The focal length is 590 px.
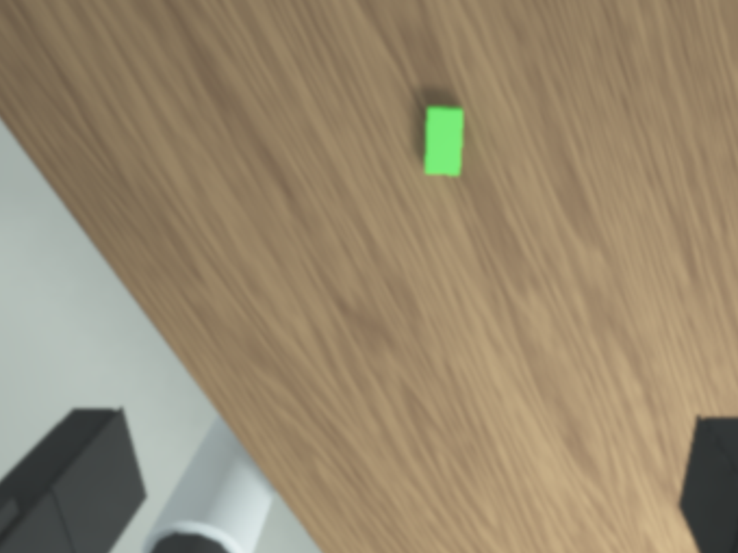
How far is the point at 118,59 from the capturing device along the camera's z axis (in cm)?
39.0

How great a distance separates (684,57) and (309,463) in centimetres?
41.0

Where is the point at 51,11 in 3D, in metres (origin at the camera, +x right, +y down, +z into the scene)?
(-0.185, -0.157, 0.385)

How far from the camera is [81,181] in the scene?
0.426m

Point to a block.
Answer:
[443,139]

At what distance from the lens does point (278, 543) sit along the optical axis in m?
1.708

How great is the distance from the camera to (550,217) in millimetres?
393

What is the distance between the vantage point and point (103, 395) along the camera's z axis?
1565 millimetres

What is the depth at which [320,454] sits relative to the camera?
0.497 meters

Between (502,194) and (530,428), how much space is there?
0.645 feet

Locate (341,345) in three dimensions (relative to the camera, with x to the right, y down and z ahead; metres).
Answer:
(-0.018, 0.053, 0.453)

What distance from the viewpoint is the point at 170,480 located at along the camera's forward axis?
1655mm

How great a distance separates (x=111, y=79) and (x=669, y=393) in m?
0.449

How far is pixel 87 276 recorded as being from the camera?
143.3 centimetres
